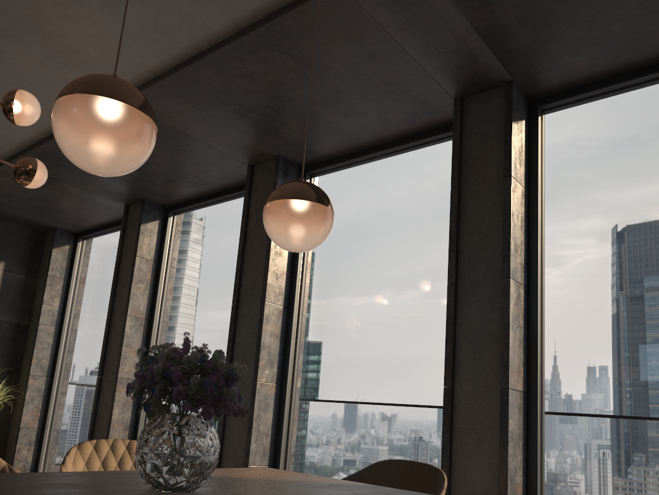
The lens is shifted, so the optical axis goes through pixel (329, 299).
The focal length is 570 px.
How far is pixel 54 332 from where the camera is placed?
270 inches

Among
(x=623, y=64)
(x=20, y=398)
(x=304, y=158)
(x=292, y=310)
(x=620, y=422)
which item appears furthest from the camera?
(x=20, y=398)

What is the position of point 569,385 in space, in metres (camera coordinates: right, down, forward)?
(1.30, 0.47, 3.08)

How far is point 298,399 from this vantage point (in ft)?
14.1

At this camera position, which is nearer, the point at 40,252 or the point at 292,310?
the point at 292,310

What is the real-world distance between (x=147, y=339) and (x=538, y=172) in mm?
3989

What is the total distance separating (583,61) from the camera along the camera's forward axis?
10.3 ft

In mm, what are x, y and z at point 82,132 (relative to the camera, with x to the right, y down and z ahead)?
(-555, -375, 1277)

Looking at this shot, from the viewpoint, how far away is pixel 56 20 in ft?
10.5

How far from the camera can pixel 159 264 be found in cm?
581

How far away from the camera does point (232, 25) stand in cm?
314

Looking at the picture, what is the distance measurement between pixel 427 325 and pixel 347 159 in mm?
1534

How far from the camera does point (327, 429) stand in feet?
13.3

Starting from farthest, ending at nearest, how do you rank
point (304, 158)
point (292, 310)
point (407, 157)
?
point (292, 310)
point (407, 157)
point (304, 158)

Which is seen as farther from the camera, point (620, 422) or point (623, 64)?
point (623, 64)

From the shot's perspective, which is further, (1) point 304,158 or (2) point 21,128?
(2) point 21,128

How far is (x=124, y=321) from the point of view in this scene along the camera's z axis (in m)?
5.53

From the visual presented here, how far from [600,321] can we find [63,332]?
605cm

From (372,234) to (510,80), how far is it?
1377 mm

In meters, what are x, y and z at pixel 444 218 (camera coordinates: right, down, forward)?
(0.77, -0.54, 3.80)

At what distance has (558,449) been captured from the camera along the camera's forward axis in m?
3.05

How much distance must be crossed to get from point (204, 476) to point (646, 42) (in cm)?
305

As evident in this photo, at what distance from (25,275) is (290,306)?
13.9ft
